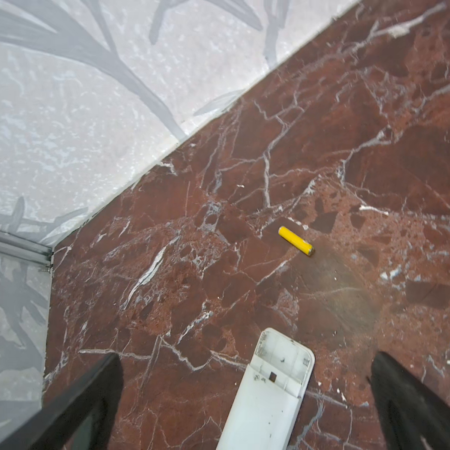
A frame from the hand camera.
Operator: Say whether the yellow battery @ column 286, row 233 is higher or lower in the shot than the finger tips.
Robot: higher
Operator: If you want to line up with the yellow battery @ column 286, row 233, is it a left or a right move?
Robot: right
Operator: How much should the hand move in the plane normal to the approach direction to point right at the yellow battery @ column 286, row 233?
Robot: right: 47 mm; down: 47 mm
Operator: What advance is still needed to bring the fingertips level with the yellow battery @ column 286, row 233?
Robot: 185 mm
